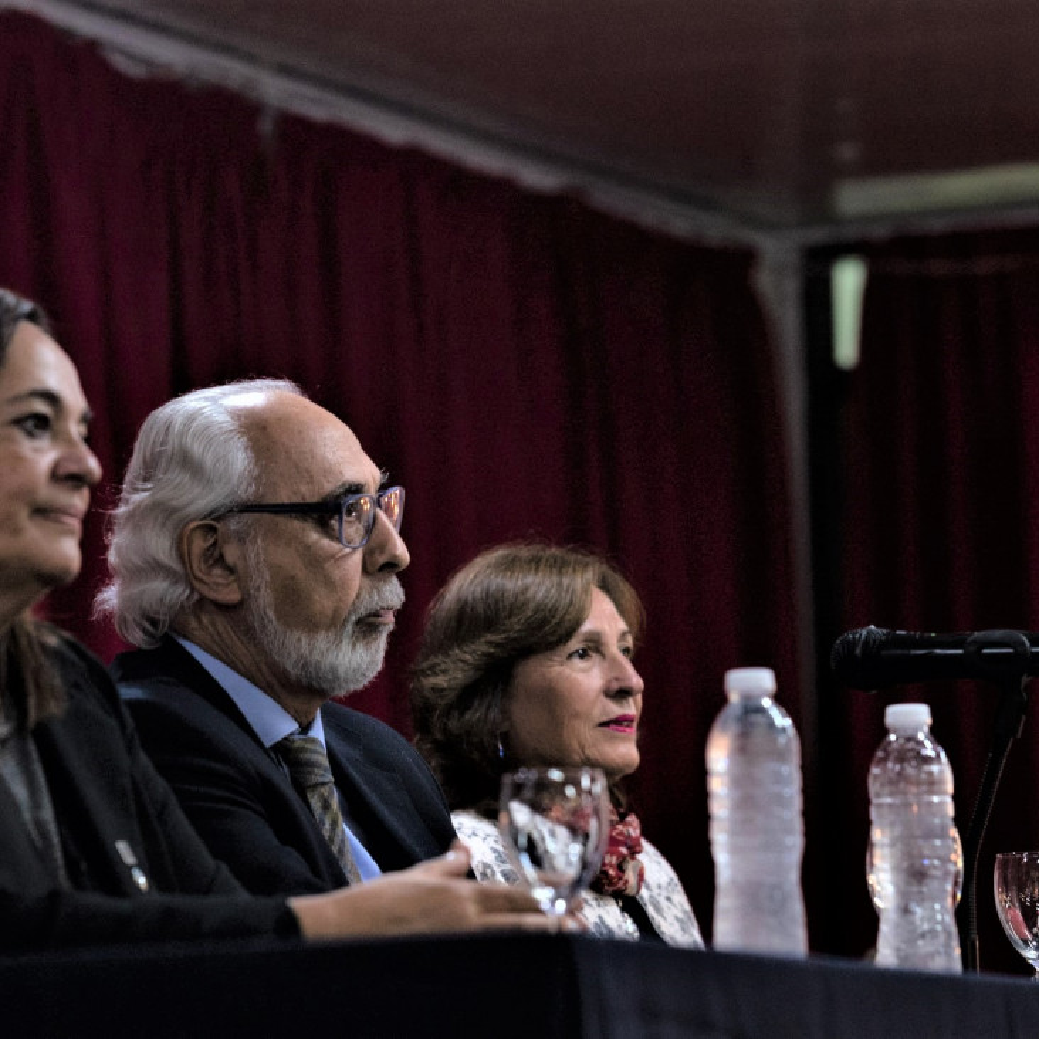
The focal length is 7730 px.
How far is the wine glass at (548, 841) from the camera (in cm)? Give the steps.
Edges: (554, 767), (554, 916)
Actual size: about 10.2 cm
Apparent size = 916 - 767 = 149 px
Distance = focal length * actual size / apparent size = 7730 * 10.2 / 149 = 529.2 cm
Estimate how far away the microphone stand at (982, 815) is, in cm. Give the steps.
Edges: (1017, 631), (965, 967)
Actual size: about 25.1 cm
Apparent size = sqrt((1017 - 965)^2 + (967 - 631)^2) = 340 px
Distance = focal length * actual size / apparent size = 7730 * 25.1 / 340 = 570.7 cm
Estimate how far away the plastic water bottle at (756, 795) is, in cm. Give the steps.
Edges: (749, 666), (760, 953)
Actual size: about 20.0 cm
Apparent size = sqrt((760 - 749)^2 + (953 - 666)^2) = 287 px
Distance = focal length * actual size / apparent size = 7730 * 20.0 / 287 = 538.7 cm
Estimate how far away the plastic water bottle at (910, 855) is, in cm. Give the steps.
Edges: (915, 704), (915, 970)
Actual size: about 19.0 cm
Apparent size = 970 - 704 = 266 px
Distance = focal length * actual size / apparent size = 7730 * 19.0 / 266 = 552.1 cm
